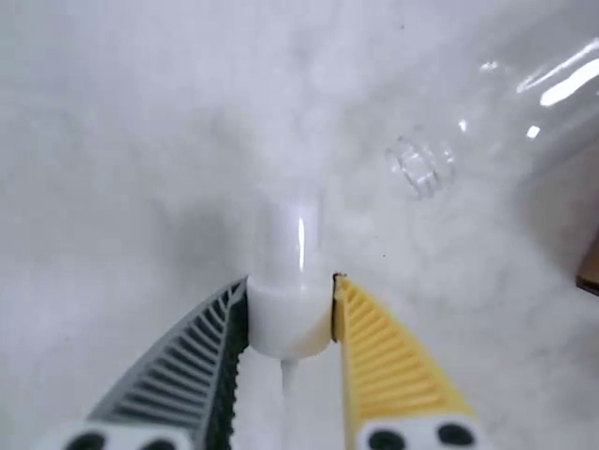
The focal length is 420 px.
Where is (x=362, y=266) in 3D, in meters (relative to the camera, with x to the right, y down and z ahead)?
(0.022, 0.015, 0.153)

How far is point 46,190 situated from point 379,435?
13.1cm

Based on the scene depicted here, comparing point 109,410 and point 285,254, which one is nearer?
point 109,410

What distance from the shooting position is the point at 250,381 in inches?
5.98

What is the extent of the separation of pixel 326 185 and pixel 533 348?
10.0cm

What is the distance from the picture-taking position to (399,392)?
0.087 metres

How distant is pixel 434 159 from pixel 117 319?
12.5cm

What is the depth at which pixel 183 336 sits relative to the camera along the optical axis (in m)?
0.100

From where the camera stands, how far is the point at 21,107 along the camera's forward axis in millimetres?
142

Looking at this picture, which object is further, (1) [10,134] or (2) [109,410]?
(1) [10,134]

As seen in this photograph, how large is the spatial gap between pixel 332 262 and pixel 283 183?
33 mm

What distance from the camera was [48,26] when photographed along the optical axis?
0.464 ft

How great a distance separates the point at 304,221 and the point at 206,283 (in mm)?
54

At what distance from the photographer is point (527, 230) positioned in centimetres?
15.7

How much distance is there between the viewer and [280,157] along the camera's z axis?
14.9 cm

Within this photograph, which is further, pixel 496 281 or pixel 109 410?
pixel 496 281

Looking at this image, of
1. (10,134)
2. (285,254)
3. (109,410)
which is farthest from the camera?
(10,134)

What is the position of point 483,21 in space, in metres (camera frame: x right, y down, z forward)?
(0.065, -0.073, 0.152)

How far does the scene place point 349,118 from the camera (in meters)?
0.150

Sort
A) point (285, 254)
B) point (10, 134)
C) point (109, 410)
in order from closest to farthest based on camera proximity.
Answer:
point (109, 410) < point (285, 254) < point (10, 134)

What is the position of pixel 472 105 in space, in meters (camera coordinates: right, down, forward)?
(0.062, -0.043, 0.153)

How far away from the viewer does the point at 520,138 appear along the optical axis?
0.154 m

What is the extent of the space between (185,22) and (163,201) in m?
0.061
